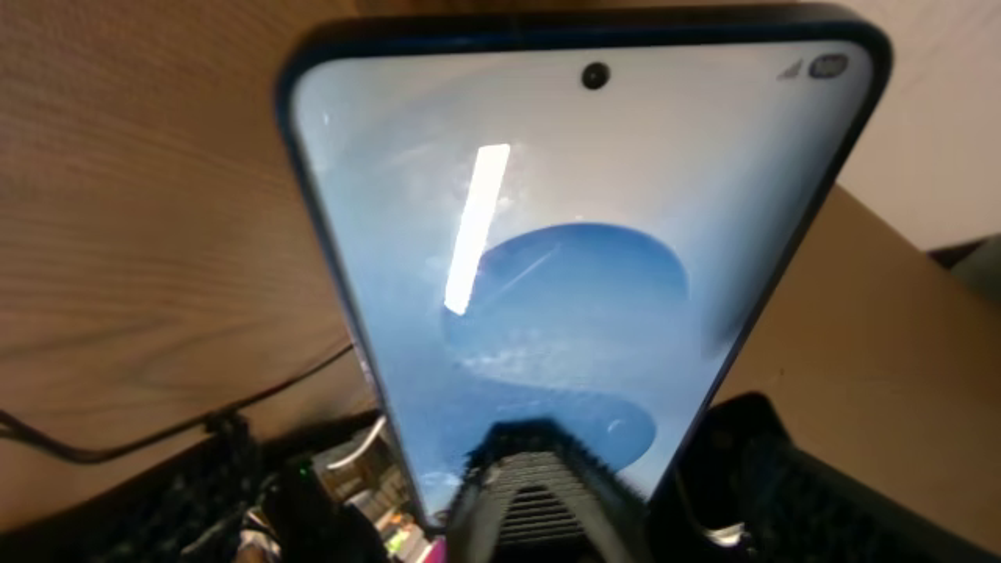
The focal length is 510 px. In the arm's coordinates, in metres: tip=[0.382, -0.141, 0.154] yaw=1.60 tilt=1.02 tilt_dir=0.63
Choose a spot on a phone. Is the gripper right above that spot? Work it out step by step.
Phone: at (568, 166)
Spot straight below the gripper: (437, 388)
Gap right in the picture ≈ 0.032 m
Gap up in the picture ≈ 0.042 m
Picture right, in the arm's axes = (cos(yaw), sin(yaw)) = (cos(1.60), sin(1.60)) = (-0.029, 1.000)
Picture up, in the arm's axes = (-sin(yaw), cos(yaw)) = (-1.000, -0.029)
Move = gap right × picture right + gap up × picture up = 0.032 × (-0.029, 1.000) + 0.042 × (-1.000, -0.029) = (-0.043, 0.031) m
Goal = tip + move = (0.382, -0.141) + (-0.043, 0.031) = (0.339, -0.110) m
Distance to move = √((-0.043)² + 0.031²) = 0.053 m
Lined up (within 0.02 m)? 0.053 ≥ 0.02, so no
